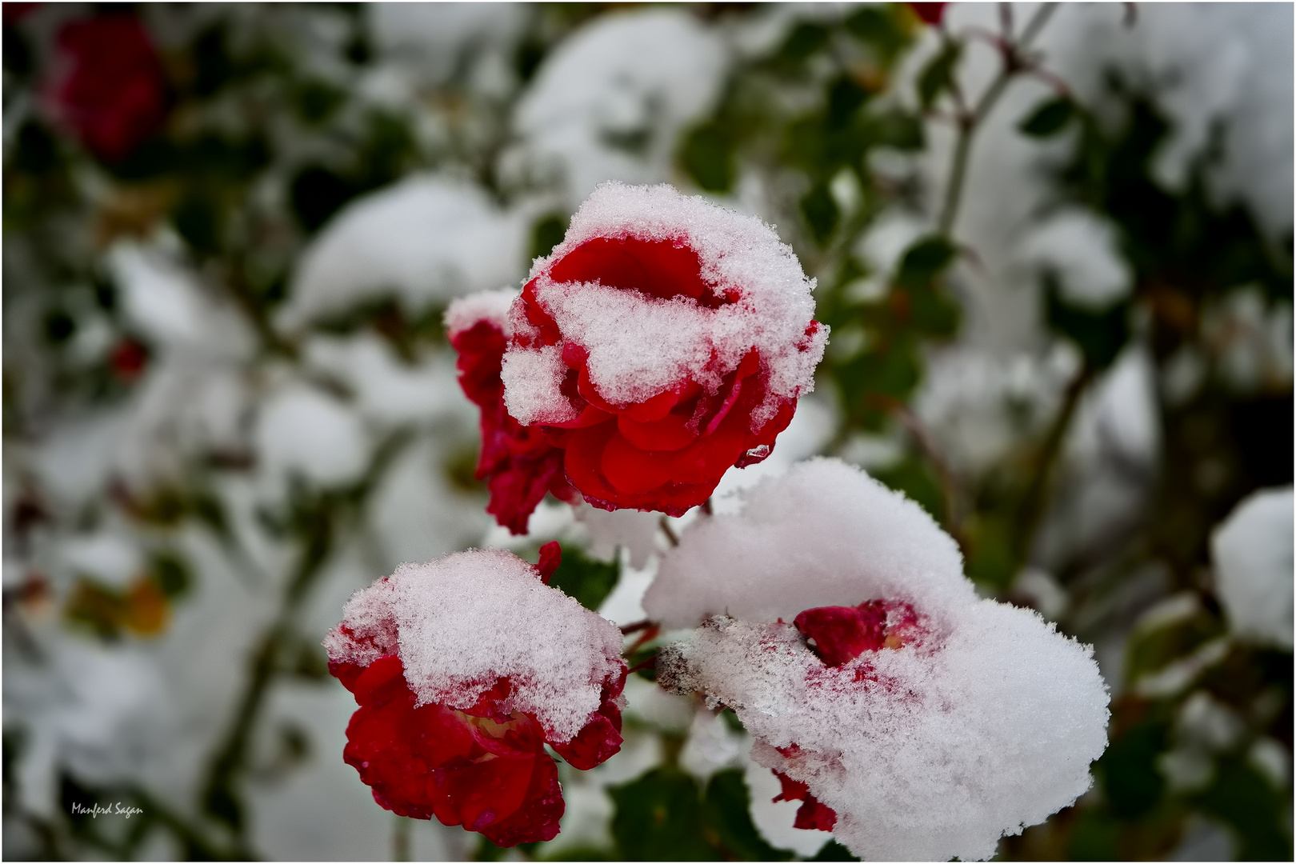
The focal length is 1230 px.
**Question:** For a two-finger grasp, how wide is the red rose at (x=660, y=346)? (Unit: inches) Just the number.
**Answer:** 2.4

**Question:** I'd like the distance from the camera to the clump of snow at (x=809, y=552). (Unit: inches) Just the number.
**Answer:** 11.1

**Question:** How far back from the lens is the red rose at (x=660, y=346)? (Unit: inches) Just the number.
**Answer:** 9.2

